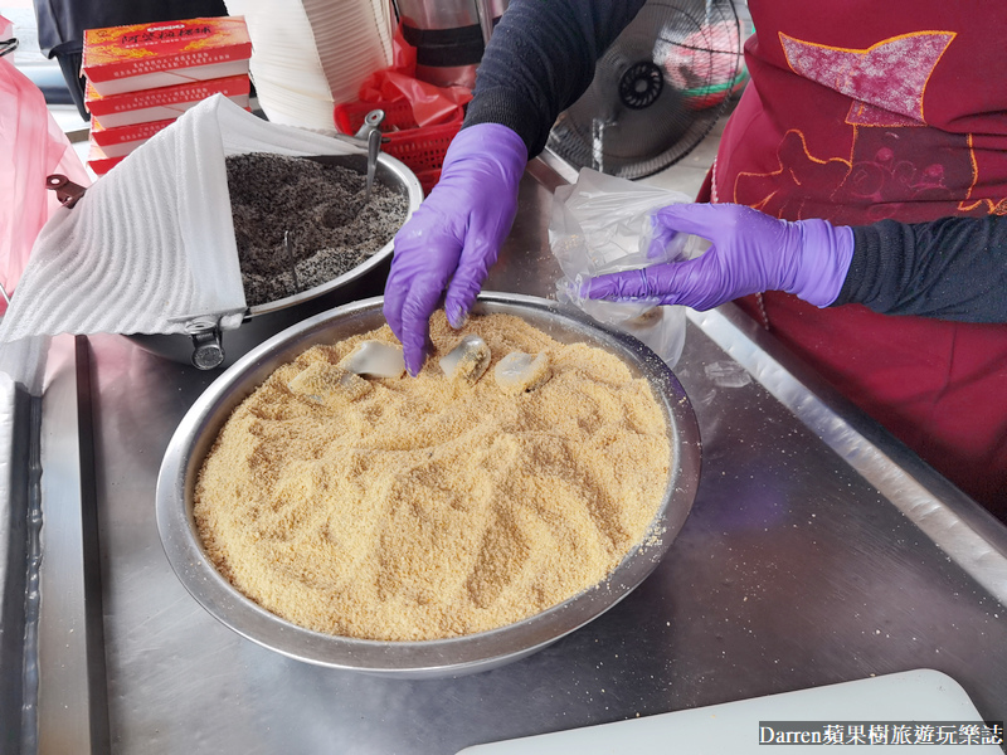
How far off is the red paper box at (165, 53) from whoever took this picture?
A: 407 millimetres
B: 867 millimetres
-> B
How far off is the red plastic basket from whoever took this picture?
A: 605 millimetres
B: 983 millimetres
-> B
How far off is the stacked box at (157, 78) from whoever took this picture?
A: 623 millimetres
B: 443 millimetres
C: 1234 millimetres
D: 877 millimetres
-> D
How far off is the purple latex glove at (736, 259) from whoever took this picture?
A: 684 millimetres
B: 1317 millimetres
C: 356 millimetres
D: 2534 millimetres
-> A
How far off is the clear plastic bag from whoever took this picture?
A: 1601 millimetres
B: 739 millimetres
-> B
